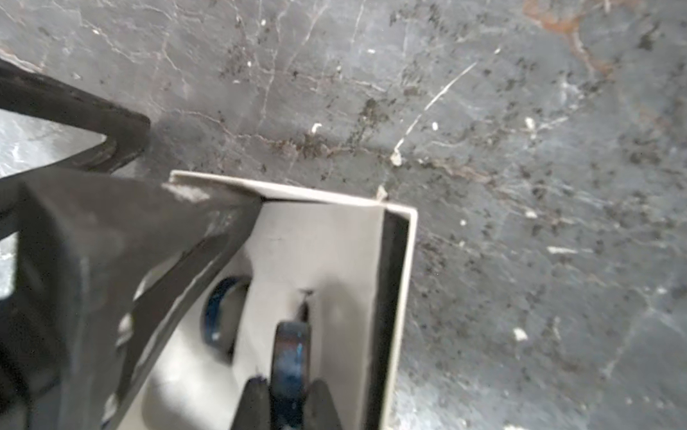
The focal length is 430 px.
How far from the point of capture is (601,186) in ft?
0.437

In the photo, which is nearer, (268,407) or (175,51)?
(268,407)

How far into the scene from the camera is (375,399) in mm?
125

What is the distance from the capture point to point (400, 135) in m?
0.140

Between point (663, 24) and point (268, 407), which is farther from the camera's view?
point (663, 24)

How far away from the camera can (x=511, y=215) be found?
0.137 meters

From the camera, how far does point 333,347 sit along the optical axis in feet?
0.401

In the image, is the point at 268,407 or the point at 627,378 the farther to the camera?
the point at 627,378

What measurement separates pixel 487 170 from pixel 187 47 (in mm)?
111

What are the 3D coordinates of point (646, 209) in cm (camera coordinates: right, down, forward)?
(8.4, -0.3, 13.2)

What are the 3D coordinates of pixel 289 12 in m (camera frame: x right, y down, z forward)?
(-0.019, -0.066, 0.142)

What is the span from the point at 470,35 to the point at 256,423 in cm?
11.6

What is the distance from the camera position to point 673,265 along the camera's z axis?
0.132 metres

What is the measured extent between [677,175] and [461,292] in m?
0.066

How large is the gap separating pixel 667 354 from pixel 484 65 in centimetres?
8.9

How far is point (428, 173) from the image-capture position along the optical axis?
140 mm

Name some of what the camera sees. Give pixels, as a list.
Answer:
- ring [293,355]
- open box [349,281]

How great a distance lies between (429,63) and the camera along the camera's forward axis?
0.137 metres
